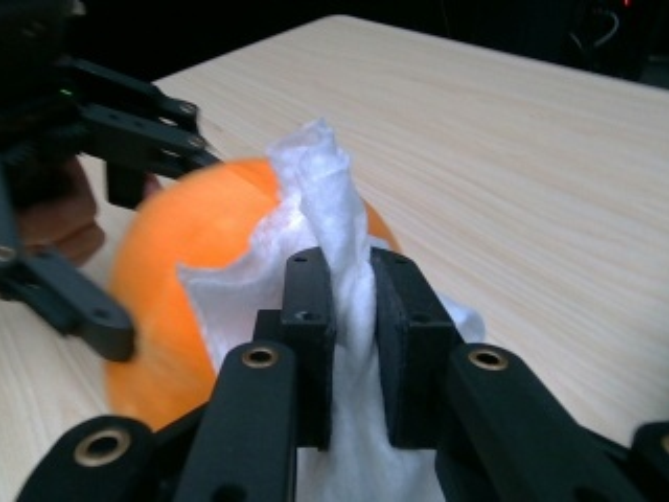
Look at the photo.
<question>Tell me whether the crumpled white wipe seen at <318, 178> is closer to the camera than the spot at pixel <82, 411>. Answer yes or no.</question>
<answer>yes</answer>
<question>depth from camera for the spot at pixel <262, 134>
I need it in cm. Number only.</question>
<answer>41.7</answer>
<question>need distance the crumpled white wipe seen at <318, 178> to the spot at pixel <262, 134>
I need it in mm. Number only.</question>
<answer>314</answer>
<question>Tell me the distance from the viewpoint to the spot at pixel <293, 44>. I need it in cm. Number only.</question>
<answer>58.7</answer>
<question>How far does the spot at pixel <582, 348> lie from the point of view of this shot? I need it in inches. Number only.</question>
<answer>9.3</answer>
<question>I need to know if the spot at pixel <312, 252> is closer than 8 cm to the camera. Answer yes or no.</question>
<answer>no</answer>
